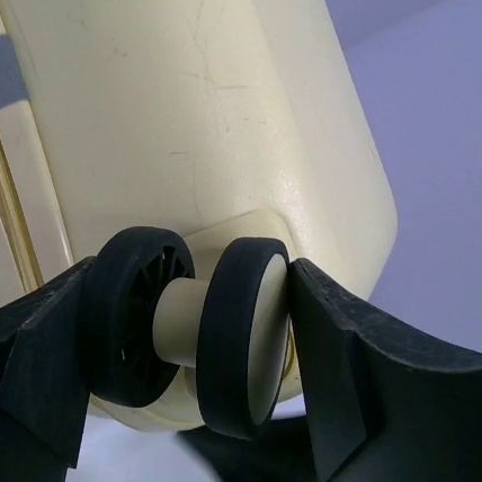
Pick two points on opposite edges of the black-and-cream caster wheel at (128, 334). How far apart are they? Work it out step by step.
Actual size ≈ 5.1 cm
Edge pixels: (117, 403), (147, 228)
Apparent size = √((147 − 117)² + (403 − 228)²) = 178 px
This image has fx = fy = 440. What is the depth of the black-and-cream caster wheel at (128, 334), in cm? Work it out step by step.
Depth = focal length × actual size / apparent size = 440 × 5.1 / 178 = 12.6 cm
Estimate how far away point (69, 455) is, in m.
0.108
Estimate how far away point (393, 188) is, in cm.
79.7
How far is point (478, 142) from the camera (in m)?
0.716
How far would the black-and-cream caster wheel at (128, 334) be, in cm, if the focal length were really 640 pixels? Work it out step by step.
Depth = focal length × actual size / apparent size = 640 × 5.1 / 178 = 18.3 cm
